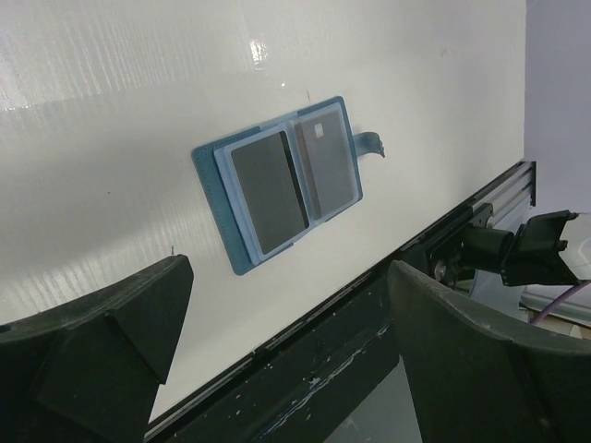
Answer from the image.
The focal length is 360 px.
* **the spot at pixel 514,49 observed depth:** 575 mm
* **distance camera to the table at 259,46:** 269 mm
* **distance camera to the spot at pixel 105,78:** 206 mm
